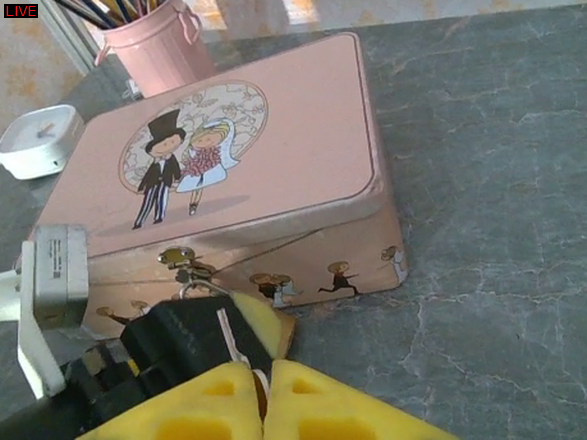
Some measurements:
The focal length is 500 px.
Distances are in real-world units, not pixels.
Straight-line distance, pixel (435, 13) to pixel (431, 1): 13 mm.
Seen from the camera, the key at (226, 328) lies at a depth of 212 mm.
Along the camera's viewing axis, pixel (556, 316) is 269 mm out.
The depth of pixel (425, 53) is 471 mm.
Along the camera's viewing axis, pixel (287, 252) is 285 mm out.
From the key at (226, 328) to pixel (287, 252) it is 82 mm.
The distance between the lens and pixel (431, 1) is 522 mm.
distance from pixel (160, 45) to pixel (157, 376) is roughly 392 mm
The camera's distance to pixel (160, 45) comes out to 495 mm.
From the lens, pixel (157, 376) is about 195 mm away.
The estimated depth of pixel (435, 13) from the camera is 528 mm.
